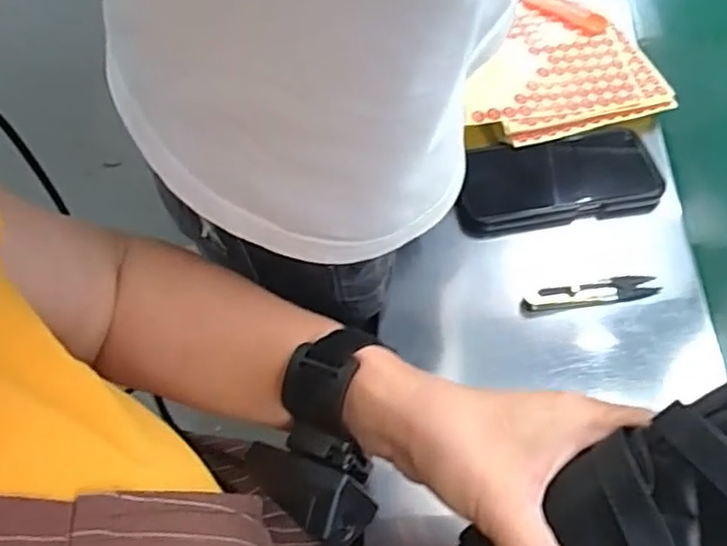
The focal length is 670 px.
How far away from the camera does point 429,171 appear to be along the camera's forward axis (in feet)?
1.080

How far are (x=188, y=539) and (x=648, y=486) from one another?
172mm

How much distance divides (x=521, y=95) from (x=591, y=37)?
105 millimetres

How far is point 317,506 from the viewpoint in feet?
0.999

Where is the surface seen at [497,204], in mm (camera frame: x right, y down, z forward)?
(108, -55, 534)

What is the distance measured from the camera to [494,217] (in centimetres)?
52.3

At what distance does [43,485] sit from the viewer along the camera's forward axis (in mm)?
212

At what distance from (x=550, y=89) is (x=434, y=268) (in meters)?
0.200

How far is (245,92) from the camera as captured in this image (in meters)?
0.308

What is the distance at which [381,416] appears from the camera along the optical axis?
299 mm

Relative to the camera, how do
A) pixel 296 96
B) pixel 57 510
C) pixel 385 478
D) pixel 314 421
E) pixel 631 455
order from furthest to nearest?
pixel 385 478, pixel 314 421, pixel 296 96, pixel 631 455, pixel 57 510

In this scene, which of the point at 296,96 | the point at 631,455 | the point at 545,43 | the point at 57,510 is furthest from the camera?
the point at 545,43

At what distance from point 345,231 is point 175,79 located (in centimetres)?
11.6

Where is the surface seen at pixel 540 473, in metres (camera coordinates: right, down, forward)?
(0.073, 0.083, 0.273)

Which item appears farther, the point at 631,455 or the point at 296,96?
the point at 296,96

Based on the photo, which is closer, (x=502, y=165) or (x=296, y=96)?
(x=296, y=96)

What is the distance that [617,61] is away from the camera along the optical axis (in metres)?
0.600

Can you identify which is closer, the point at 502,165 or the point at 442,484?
the point at 442,484

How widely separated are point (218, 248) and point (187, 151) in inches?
3.44

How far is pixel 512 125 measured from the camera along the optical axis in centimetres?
56.6

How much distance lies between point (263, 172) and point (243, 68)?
0.055 meters

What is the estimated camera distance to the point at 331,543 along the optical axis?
11.94 inches

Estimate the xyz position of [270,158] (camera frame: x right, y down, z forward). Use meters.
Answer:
(-0.045, -0.056, 0.326)
